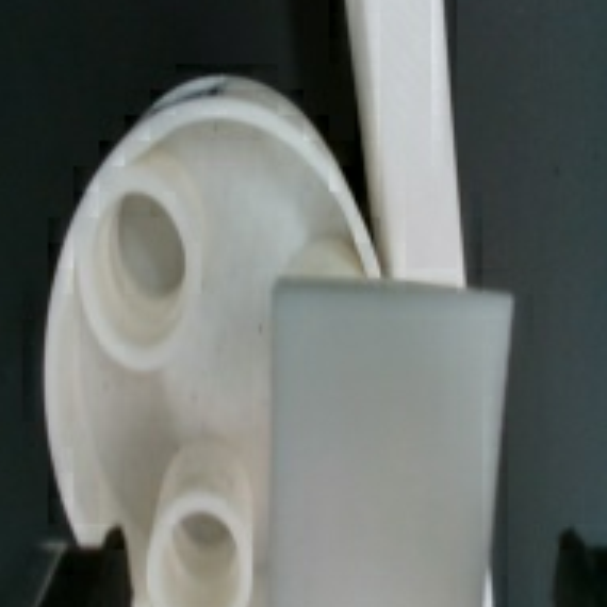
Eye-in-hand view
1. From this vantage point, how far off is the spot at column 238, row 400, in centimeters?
16.5 cm
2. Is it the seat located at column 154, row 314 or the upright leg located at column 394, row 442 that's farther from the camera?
The seat
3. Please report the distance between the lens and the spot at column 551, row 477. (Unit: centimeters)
20.0 cm
